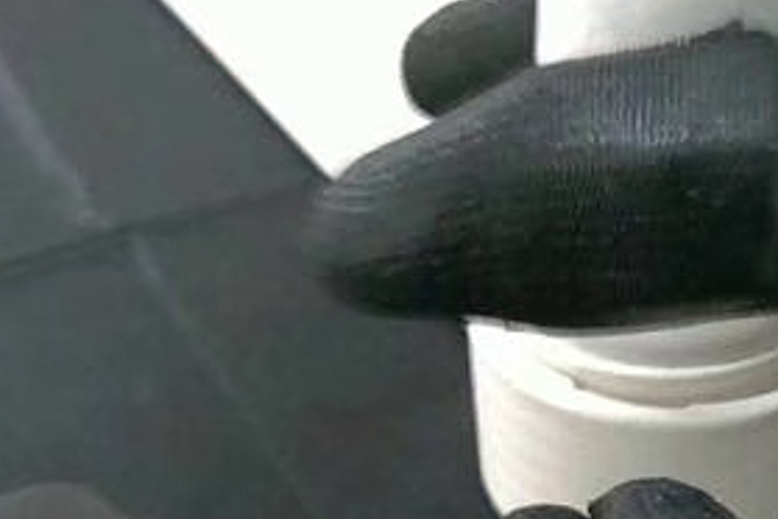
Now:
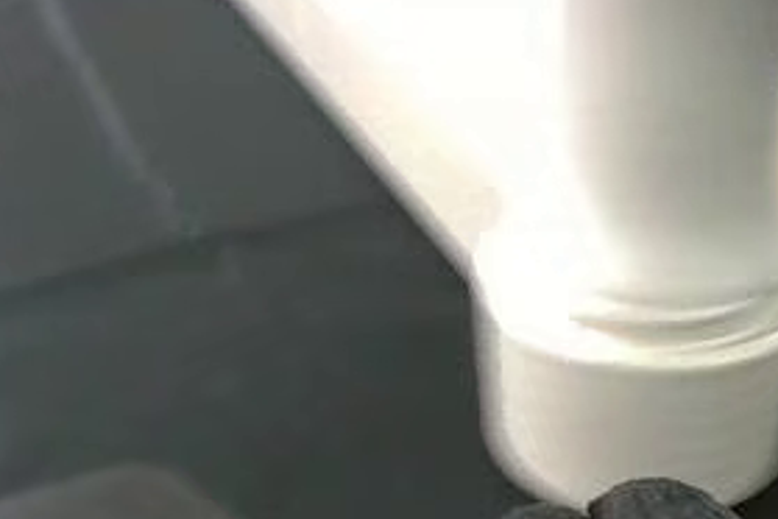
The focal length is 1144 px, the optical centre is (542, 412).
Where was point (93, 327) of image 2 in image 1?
[0, 334]
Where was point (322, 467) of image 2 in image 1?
[248, 478]
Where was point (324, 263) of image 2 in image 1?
[247, 255]
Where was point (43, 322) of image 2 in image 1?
out of view
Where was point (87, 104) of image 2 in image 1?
out of view
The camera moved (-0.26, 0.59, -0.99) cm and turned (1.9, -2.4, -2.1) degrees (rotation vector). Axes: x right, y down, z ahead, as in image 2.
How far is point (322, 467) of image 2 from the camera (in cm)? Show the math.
Match in image 1: (248, 478)
Lens distortion: small
Corrected for the turn = (248, 478) rotated by (-1.9, 2.4, 2.1) degrees = (295, 505)
Disparity in y = 505 − 467 = 38 px
Pixels from centre = 505 − 412 = 93 px
Depth = (focal length × move down − pixels from centre × move ahead) ÷ disparity = (1144 × 0.59 − 93 × (-0.99)) ÷ 38 = (674.96 − (-92.07)) ÷ 38 = 767.03 ÷ 38 = 20.2 cm
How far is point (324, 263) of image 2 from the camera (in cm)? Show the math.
Match in image 1: (247, 255)
Lens distortion: small
Corrected for the turn = (247, 255) rotated by (-1.9, 2.4, 2.1) degrees = (304, 285)
Disparity in y = 285 − 263 = 22 px
Pixels from centre = 285 − 412 = -127 px
Depth = (focal length × move down − pixels from centre × move ahead) ÷ disparity = (1144 × 0.59 − (-127) × (-0.99)) ÷ 22 = (674.96 − 125.73) ÷ 22 = 549.23 ÷ 22 = 25.0 cm
